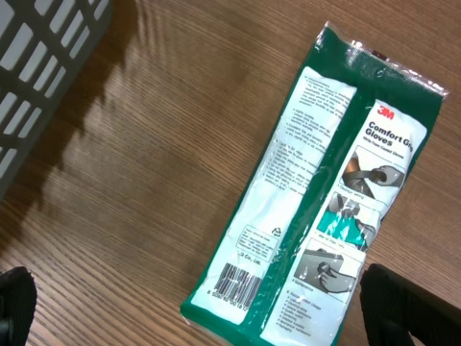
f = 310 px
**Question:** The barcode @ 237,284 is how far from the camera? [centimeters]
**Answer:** 26.8 centimeters

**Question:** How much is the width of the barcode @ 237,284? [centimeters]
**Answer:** 3.5 centimeters

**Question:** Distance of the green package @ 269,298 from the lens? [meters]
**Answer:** 0.270 meters

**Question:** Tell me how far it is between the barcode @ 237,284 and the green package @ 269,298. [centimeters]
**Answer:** 3.1 centimeters

